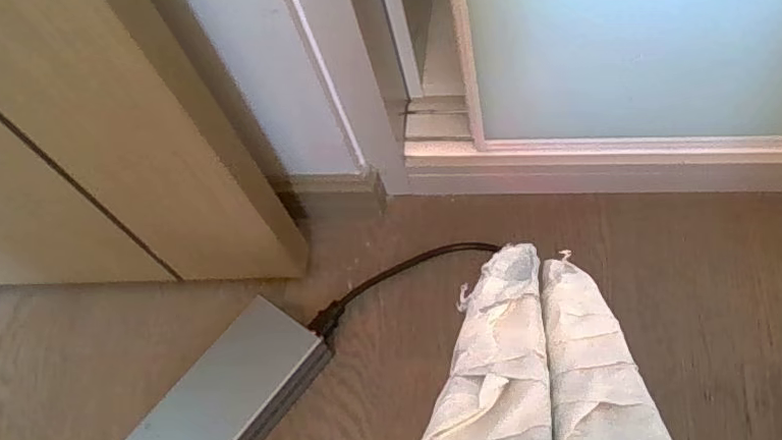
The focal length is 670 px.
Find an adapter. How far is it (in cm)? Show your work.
Location: (205, 429)
Endpoints: (192, 366), (268, 434)
Apparent span = √((268 - 192)² + (434 - 366)²) = 102 px
Physical span ≈ 10.8 cm
Distance from the camera = focal length · physical span / apparent span = 670 · 10.8 / 102 = 70.9 cm
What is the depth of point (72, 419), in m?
0.761
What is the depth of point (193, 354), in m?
0.783
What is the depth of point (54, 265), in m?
0.762
